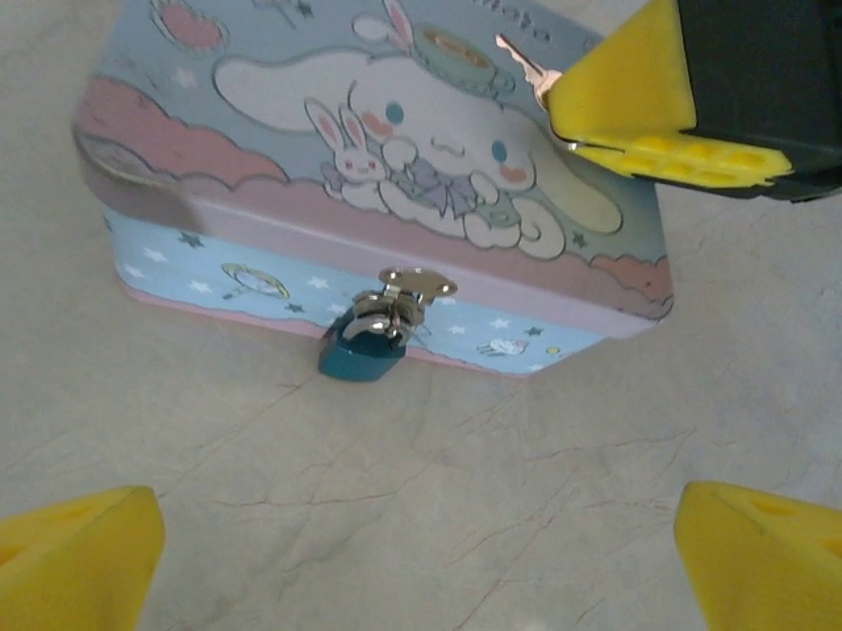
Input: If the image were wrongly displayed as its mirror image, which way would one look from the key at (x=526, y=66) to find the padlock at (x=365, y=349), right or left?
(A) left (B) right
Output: B
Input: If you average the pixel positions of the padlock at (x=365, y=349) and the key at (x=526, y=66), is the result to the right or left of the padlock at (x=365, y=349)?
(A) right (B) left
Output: A
